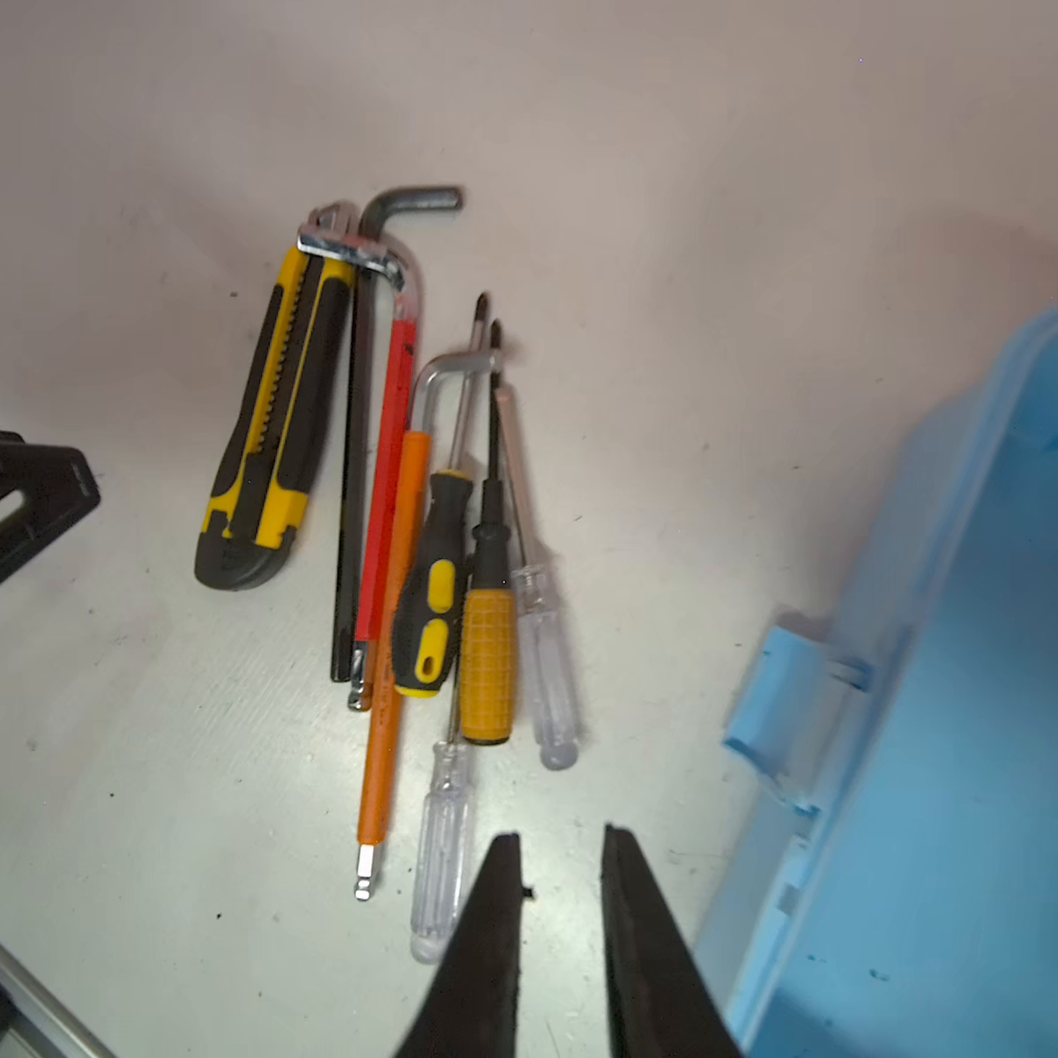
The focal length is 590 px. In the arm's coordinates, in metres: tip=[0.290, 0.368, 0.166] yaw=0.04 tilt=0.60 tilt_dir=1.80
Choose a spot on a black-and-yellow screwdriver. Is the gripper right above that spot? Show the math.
Black-and-yellow screwdriver: pixel (430, 604)
Going straight down, the gripper lands at: (593, 707)
Offset right in the image ≈ -0.061 m
Offset up in the image ≈ 0.038 m
Image right, in the arm's axes = (cos(yaw), sin(yaw)) = (cos(0.04), sin(0.04)) = (0.999, 0.040)
Image up, in the arm's axes = (-sin(yaw), cos(yaw)) = (-0.040, 0.999)
Move = offset right × image right + offset up × image up = -0.061 × (0.999, 0.040) + 0.038 × (-0.040, 0.999) = (-0.062, 0.036) m
Goal = tip + move = (0.290, 0.368) + (-0.062, 0.036) = (0.228, 0.404) m
Length of the move = √((-0.062)² + 0.036²) = 0.072 m
Lined up (within 0.02 m)? 0.072 ≥ 0.02, so no
